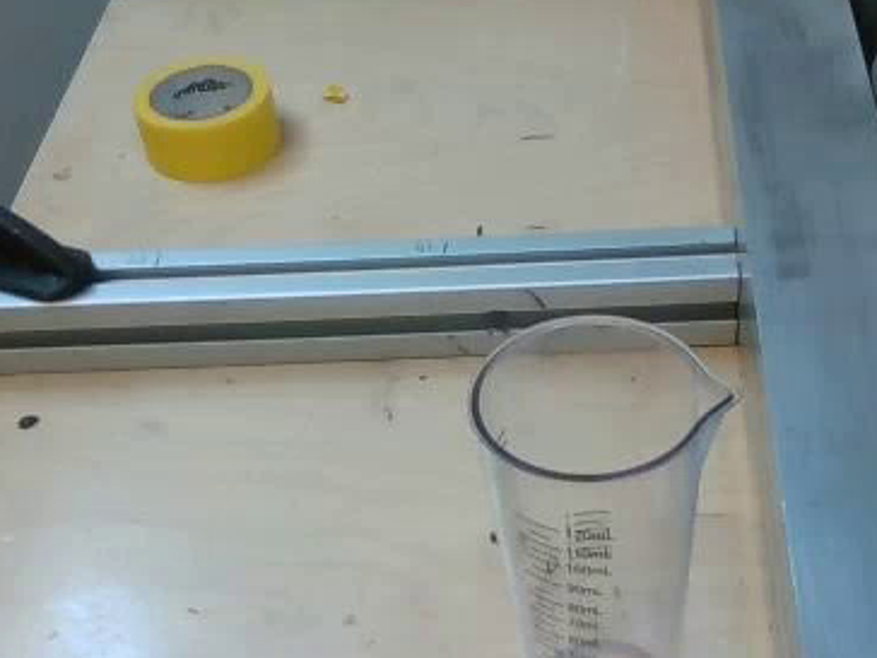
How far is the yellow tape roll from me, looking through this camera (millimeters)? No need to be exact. 587 millimetres.
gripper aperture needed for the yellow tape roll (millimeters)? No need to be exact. 55 millimetres.
